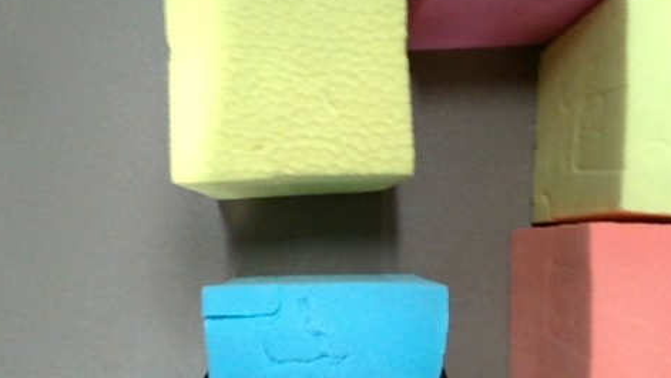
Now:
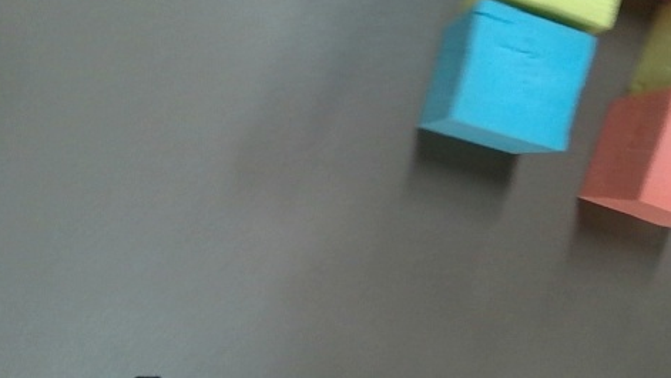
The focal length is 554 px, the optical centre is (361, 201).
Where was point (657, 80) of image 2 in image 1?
[565, 193]
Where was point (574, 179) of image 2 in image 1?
[492, 377]
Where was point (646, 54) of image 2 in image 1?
[542, 139]
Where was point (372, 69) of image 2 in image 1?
[94, 323]
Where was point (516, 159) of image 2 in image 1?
out of view
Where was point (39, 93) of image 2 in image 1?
out of view
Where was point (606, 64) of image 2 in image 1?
[484, 175]
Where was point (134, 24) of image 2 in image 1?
out of view
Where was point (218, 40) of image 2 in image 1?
out of view
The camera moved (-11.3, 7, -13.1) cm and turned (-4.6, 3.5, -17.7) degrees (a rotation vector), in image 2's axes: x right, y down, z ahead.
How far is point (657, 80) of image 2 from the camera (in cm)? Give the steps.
Same point in image 1: (565, 193)
Lens distortion: small
Without the rotation = (565, 193) rotated by (4.6, -3.5, 17.7) degrees = (528, 206)
Shift in x = 528 − 657 = -129 px
Pixels from centre = 528 − 361 = 167 px
Depth = (focal length × move right − pixels from centre × move ahead) ÷ shift = (554 × (-11.3) − 167 × (-13.1)) ÷ (-129) = (-6260.2 − (-2187.7)) ÷ (-129) = -4072.5 ÷ (-129) = 31.6 cm
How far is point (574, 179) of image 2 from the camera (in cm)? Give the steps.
Same point in image 1: (492, 377)
Lens distortion: small
Without the rotation = (492, 377) rotated by (4.6, -3.5, 17.7) degrees = (404, 353)
Shift in y = 353 − 179 = 174 px
Pixels from centre = 353 − 201 = 152 px
Depth = (focal length × move down − pixels from centre × move ahead) ÷ shift = (554 × 7 − 152 × (-13.1)) ÷ 174 = (3878 − (-1991.2)) ÷ 174 = 5869.2 ÷ 174 = 33.7 cm
